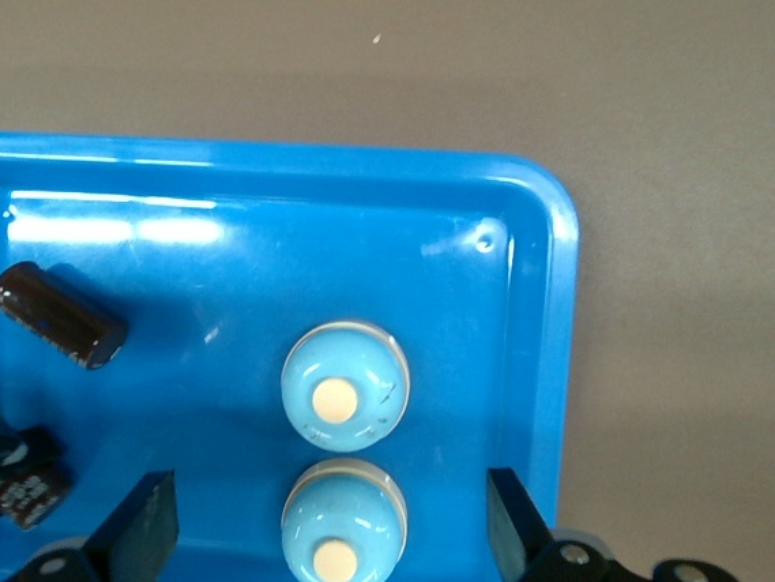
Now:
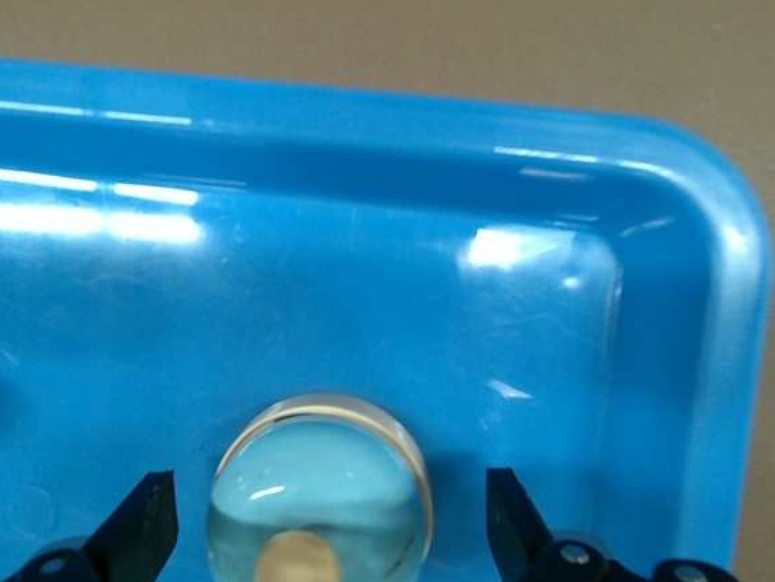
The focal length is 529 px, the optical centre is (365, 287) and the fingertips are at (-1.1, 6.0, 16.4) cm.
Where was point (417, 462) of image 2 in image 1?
[399, 352]
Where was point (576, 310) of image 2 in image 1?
[489, 263]
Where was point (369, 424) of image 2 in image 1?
[373, 332]
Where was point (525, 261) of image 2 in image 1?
[456, 236]
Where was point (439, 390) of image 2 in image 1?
[411, 313]
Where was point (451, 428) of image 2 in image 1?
[418, 335]
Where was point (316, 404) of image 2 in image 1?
[343, 321]
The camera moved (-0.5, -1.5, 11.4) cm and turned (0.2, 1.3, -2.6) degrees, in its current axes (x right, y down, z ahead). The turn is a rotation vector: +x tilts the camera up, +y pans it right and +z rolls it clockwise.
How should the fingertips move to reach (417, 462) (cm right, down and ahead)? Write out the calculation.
Same point in image 1: (399, 352)
Lens distortion: small
Without the rotation = (399, 352) rotated by (-0.2, -1.3, 2.6) degrees = (384, 355)
Disparity in y = 355 - 462 = -107 px
Pixels from centre = 355 - 287 = 68 px
Depth = (focal length × move down - pixels from centre × move ahead) / disparity = (529 × (-1.5) - 68 × 11.4) / (-107) = (-793.5 - 775.2) / (-107) = -1568.7 / (-107) = 14.7 cm
Right of the camera = (x - centre x) × depth / focal length = (417 - 365) × 14.7 / 529 = 1.4 cm
Down from the camera = (y - centre y) × depth / focal length = (462 - 287) × 14.7 / 529 = 4.9 cm
Offset = (right, down, depth) - fingertips = (1.4, 4.9, 14.7) - (-1.1, 6.0, 16.4) = (2.5, -1.1, -1.7) cm
Between the fingers? maybe
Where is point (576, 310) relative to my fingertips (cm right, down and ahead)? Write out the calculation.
Same point in image 1: (489, 263)
Lens distortion: small
Without the rotation = (489, 263) rotated by (-0.2, -1.3, 2.6) degrees = (477, 270)
Disparity in x = 477 - 576 = -99 px
Pixels from centre = 477 - 365 = 112 px
Depth = (focal length × move right - pixels from centre × move ahead) / disparity = (529 × (-0.5) - 112 × 11.4) / (-99) = (-264.5 - 1276.8) / (-99) = -1541.3 / (-99) = 15.6 cm
Right of the camera = (x - centre x) × depth / focal length = (576 - 365) × 15.6 / 529 = 6.2 cm
Down from the camera = (y - centre y) × depth / focal length = (310 - 287) × 15.6 / 529 = 0.7 cm
Offset = (right, down, depth) - fingertips = (6.2, 0.7, 15.6) - (-1.1, 6.0, 16.4) = (7.3, -5.3, -0.8) cm
Between the fingers? no
